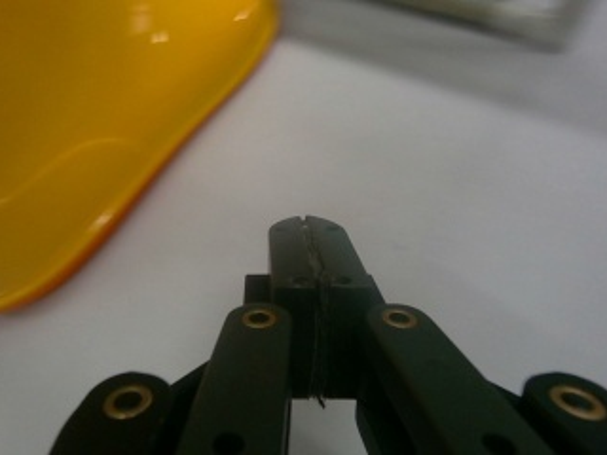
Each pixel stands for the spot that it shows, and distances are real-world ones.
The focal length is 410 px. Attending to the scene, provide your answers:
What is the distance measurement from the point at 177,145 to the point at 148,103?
0.03m

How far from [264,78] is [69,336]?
0.449 feet

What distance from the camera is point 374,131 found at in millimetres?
170

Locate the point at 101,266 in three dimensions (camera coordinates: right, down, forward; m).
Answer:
(-0.077, 0.015, 0.150)

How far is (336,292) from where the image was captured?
0.08 metres

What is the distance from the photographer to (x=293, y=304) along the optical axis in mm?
80

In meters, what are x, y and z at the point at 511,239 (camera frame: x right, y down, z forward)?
(0.068, 0.004, 0.142)

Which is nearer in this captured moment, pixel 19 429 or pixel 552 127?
pixel 19 429

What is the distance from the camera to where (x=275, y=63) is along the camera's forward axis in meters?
0.20

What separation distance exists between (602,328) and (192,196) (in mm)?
142

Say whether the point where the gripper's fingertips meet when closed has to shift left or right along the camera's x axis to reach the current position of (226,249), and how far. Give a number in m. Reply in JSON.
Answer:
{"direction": "left", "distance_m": 0.027}

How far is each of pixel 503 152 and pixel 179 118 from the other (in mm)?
134

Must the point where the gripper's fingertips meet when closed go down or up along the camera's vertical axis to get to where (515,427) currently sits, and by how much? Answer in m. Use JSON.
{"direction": "down", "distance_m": 0.017}

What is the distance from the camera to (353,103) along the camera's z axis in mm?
179

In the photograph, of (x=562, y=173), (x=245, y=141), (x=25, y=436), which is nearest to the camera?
(x=25, y=436)

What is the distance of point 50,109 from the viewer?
0.18 metres

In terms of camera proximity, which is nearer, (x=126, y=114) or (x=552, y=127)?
(x=552, y=127)

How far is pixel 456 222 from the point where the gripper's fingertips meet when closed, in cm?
6.3

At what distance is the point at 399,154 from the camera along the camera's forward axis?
0.536ft

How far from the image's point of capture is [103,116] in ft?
0.62

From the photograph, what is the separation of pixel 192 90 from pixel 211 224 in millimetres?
75

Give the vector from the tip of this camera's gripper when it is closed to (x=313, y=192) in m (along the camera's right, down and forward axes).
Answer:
(0.004, -0.020, 0.045)

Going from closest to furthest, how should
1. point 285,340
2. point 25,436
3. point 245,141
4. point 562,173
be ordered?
point 285,340, point 25,436, point 562,173, point 245,141

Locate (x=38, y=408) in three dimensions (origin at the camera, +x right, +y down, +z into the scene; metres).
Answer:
(-0.085, 0.059, 0.125)

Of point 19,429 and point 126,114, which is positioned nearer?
point 19,429

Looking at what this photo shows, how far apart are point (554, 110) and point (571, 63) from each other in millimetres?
29

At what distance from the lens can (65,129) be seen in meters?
0.18
